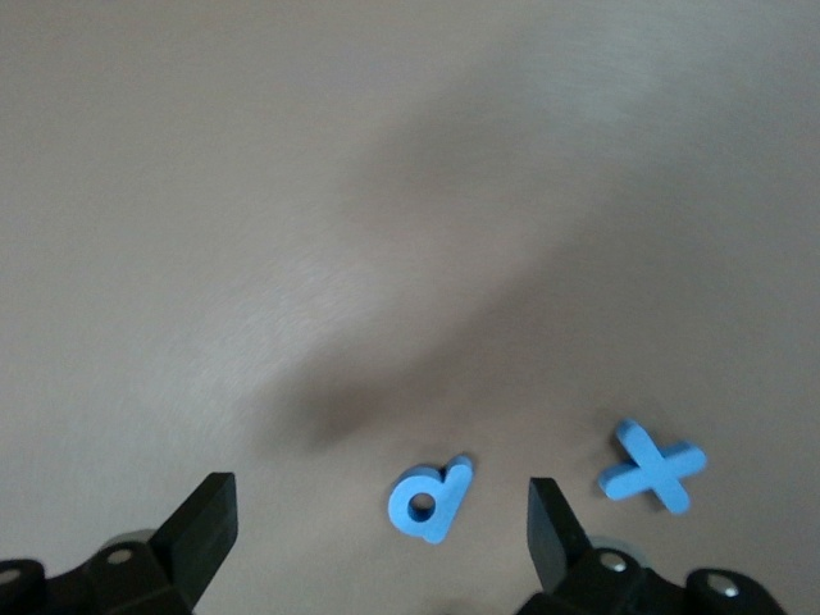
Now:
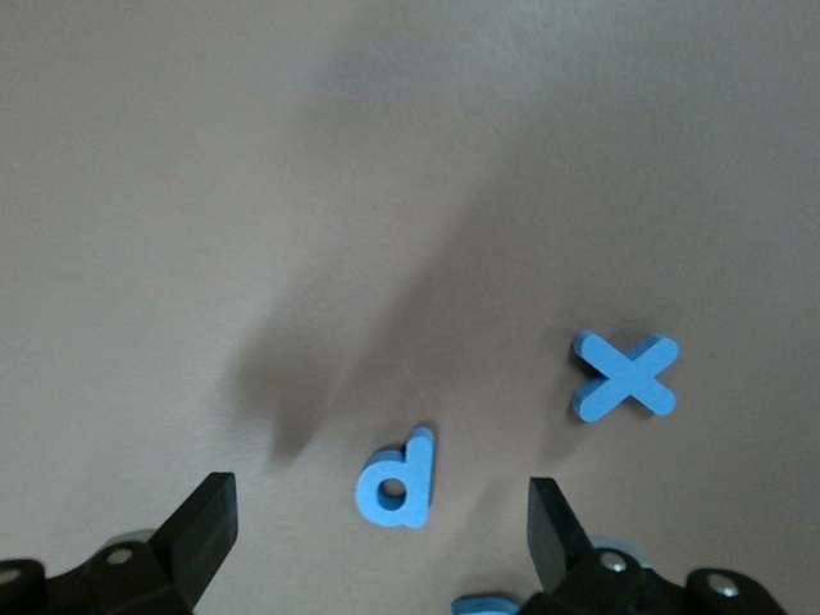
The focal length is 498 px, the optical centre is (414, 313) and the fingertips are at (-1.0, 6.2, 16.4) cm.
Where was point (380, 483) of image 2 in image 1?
[413, 495]
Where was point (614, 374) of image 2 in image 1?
[644, 465]
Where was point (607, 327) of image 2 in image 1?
[650, 423]
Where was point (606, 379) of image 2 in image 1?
[636, 467]
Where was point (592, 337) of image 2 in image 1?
[636, 427]
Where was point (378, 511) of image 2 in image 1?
[405, 520]
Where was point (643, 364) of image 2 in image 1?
[672, 465]
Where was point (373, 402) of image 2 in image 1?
[419, 422]
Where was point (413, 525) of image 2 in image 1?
[433, 540]
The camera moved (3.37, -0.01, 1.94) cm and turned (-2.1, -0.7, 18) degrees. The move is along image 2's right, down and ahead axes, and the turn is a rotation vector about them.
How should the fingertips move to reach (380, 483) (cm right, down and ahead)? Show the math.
In image 1: (413, 495)
Lens distortion: small
With the camera's turn undone = (413, 495) rotated by (2.1, 0.7, -18) degrees = (472, 466)
Parallax in x = 472 - 380 = 92 px
Pixels from centre = 472 - 414 = 58 px
Depth = (focal length * move right - pixels from centre * move ahead) / parallax = (498 * 3.37 - 58 * 1.94) / 92 = (1678.26 - 112.52) / 92 = 1565.74 / 92 = 17.0 cm
Right of the camera = (x - centre x) * depth / focal length = (380 - 414) * 17.0 / 498 = -1.2 cm
Down from the camera = (y - centre y) * depth / focal length = (483 - 313) * 17.0 / 498 = 5.8 cm
Offset = (right, down, depth) - fingertips = (-1.2, 5.8, 17.0) - (-1.0, 6.2, 16.4) = (-0.2, -0.4, 0.6) cm
If I closed now, would that point be between the fingertips? maybe
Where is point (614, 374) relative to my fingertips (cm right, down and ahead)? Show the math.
In image 1: (644, 465)
Lens distortion: small
With the camera's turn undone = (644, 465) rotated by (2.1, 0.7, -18) degrees = (682, 367)
Parallax in x = 682 - 614 = 68 px
Pixels from centre = 682 - 414 = 268 px
Depth = (focal length * move right - pixels from centre * move ahead) / parallax = (498 * 3.37 - 268 * 1.94) / 68 = (1678.26 - 519.92) / 68 = 1158.34 / 68 = 17.0 cm
Right of the camera = (x - centre x) * depth / focal length = (614 - 414) * 17.0 / 498 = 6.8 cm
Down from the camera = (y - centre y) * depth / focal length = (374 - 313) * 17.0 / 498 = 2.1 cm
Offset = (right, down, depth) - fingertips = (6.8, 2.1, 17.0) - (-1.0, 6.2, 16.4) = (7.8, -4.1, 0.6) cm
If I closed now, would that point be between the fingertips? no
